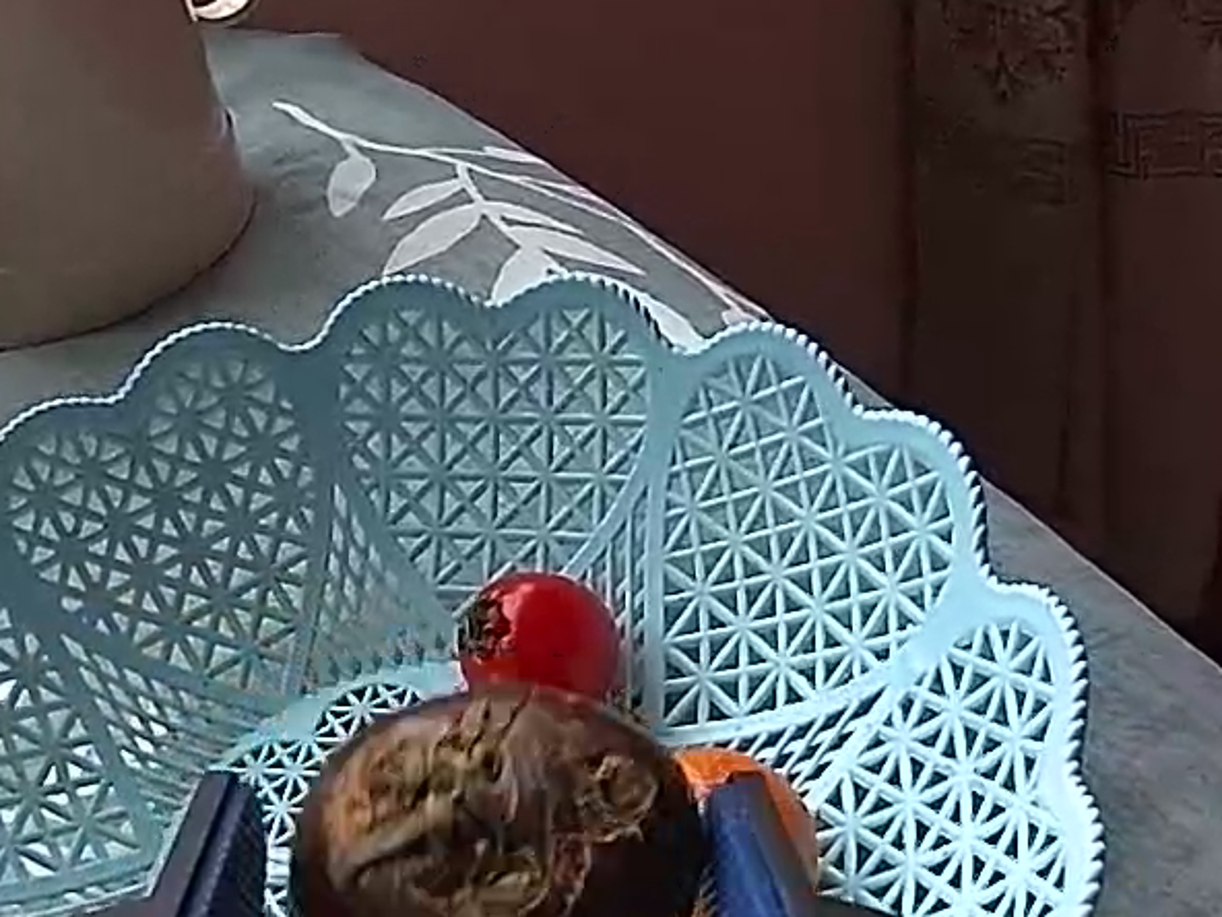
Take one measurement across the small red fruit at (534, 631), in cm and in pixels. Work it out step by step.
Actual size ≈ 3.0 cm
Edges: (464, 621), (621, 644)
Size in the image = √((621 − 464)² + (644 − 621)²) = 159 px
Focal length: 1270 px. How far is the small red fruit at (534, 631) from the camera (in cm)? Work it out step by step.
Distance = focal length × actual size / size in the image = 1270 × 3.0 / 159 = 24.0 cm
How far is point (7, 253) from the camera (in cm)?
37.2
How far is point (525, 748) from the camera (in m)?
0.113
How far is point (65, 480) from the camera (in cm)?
25.3
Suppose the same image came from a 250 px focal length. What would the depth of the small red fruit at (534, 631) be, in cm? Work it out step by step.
Distance = focal length × actual size / size in the image = 250 × 3.0 / 159 = 4.7 cm
